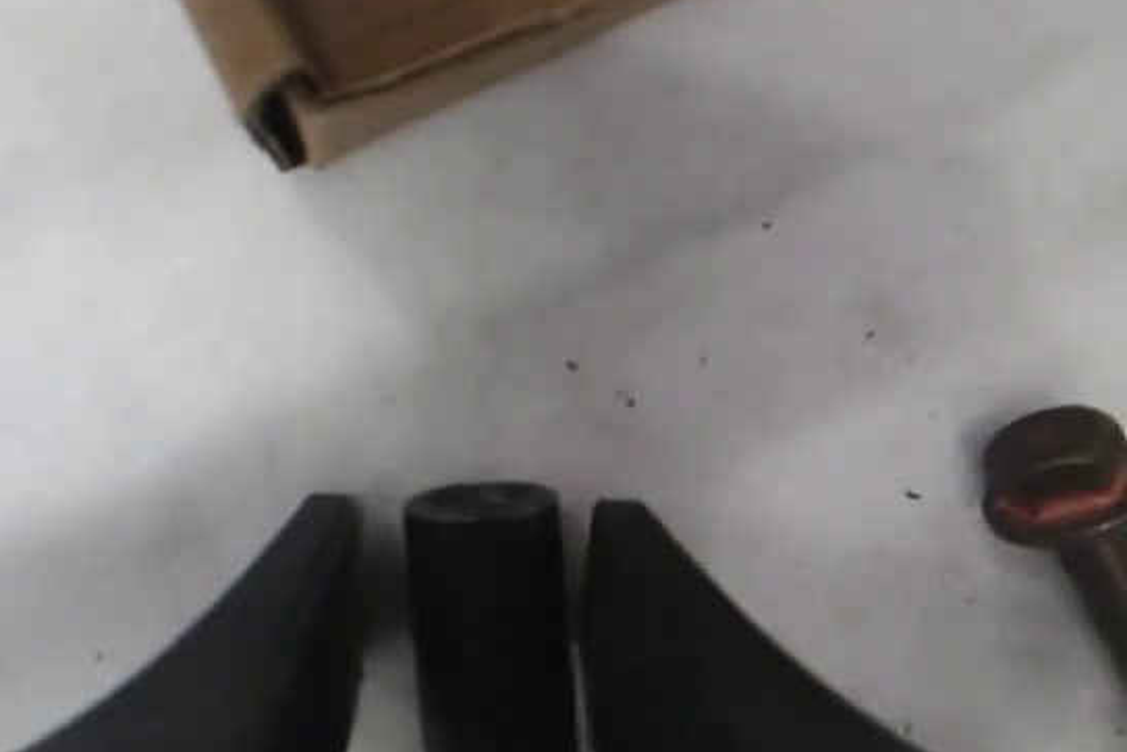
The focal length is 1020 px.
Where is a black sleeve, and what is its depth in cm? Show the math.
Location: (495, 663)
Edges: (416, 662), (569, 650)
Size in the image = sqrt((569 - 416)^2 + (662 - 650)^2) = 153 px
True size ≈ 1.6 cm
Depth = focal length * true size / size in the image = 1020 * 1.6 / 153 = 10.7 cm
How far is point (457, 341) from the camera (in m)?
0.130
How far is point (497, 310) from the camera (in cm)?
13.1
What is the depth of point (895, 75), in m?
0.137
